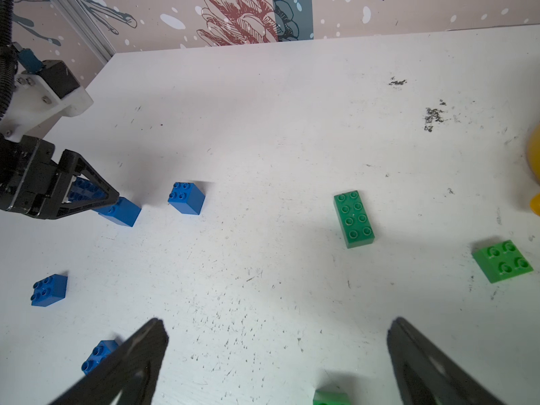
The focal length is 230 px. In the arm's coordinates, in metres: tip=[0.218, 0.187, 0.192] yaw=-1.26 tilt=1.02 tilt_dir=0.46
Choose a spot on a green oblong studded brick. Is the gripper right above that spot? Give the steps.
Green oblong studded brick: pixel (353, 219)
Where the gripper would land: (315, 340)
Error right in the image ~ 0.058 m
Error up in the image ~ 0.120 m
Image right, in the arm's axes = (cos(yaw), sin(yaw)) = (cos(-1.26), sin(-1.26)) = (0.306, -0.952)
Image up, in the arm's axes = (-sin(yaw), cos(yaw)) = (0.952, 0.306)
Move = error right * image right + error up * image up = 0.058 * (0.306, -0.952) + 0.120 * (0.952, 0.306) = (0.132, -0.018) m
Goal = tip + move = (0.218, 0.187) + (0.132, -0.018) = (0.350, 0.169) m
Distance to move = sqrt(0.132**2 + (-0.018)**2) = 0.133 m
Lined up (within 0.02 m)? 0.133 >= 0.02, so no
